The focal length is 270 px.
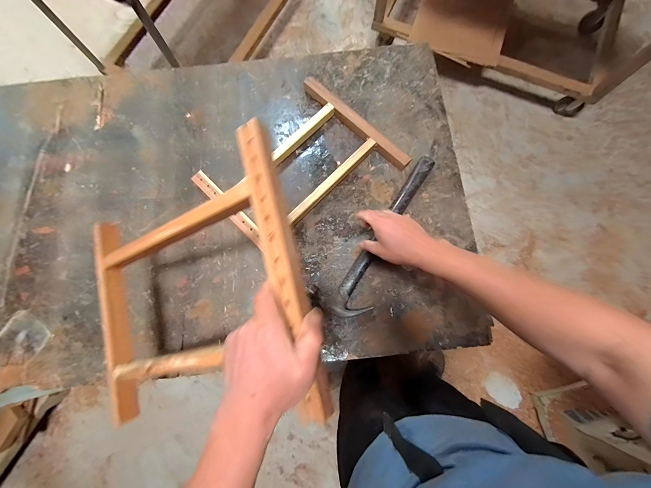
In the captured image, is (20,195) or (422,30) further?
(422,30)

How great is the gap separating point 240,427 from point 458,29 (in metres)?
1.704

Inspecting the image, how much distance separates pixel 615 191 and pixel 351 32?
1.598 metres

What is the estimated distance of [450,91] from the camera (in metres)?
1.430

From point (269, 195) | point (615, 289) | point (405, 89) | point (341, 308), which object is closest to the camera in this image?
point (269, 195)

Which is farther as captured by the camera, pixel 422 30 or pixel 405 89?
pixel 422 30

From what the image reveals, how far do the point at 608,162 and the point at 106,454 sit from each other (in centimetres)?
260.5

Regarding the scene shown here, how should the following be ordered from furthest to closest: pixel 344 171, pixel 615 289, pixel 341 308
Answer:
1. pixel 615 289
2. pixel 344 171
3. pixel 341 308

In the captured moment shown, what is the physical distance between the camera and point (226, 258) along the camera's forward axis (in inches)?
24.03

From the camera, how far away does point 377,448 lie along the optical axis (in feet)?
1.586

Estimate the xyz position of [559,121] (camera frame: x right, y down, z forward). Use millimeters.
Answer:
(1206, -633, 1412)

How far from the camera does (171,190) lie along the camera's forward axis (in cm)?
63.8

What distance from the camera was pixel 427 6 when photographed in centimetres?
141.7

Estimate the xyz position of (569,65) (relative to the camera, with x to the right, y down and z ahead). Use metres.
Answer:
(1.220, -0.894, 1.373)

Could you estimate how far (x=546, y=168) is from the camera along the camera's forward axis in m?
1.361

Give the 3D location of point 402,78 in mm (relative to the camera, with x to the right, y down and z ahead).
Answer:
(197, -420, 697)

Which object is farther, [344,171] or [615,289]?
[615,289]

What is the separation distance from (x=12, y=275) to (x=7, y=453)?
1.040 m

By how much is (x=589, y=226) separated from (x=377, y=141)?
1318mm

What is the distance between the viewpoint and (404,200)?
1.979ft

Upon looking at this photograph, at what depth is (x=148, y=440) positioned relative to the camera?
3.850 ft

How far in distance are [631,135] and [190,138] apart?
1954 mm

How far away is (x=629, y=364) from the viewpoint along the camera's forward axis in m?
0.258
